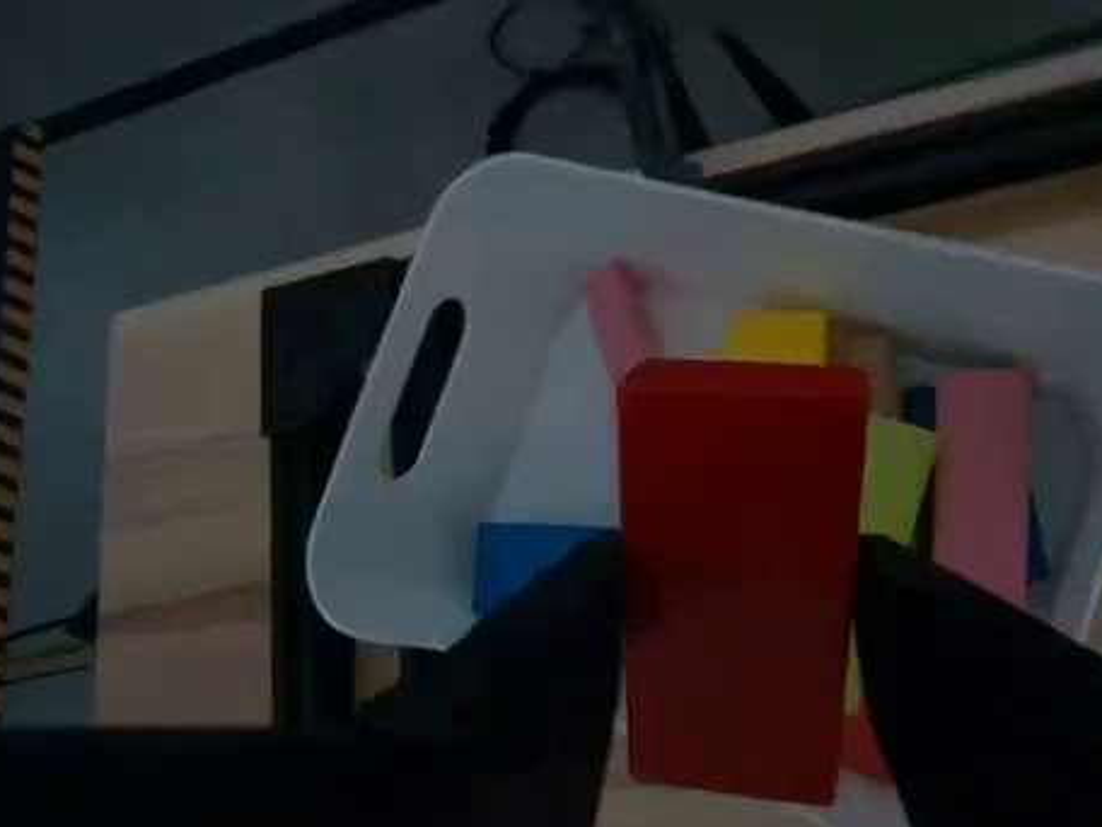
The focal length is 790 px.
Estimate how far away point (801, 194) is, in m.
0.265
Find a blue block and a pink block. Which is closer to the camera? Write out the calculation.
Blue block: pixel (523, 547), depth: about 24.9 cm
Pink block: pixel (984, 397), depth: about 22.0 cm
Comparison: 22.0 < 24.9
Closer to the camera: pink block
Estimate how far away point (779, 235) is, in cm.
20.2
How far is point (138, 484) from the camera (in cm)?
34.5
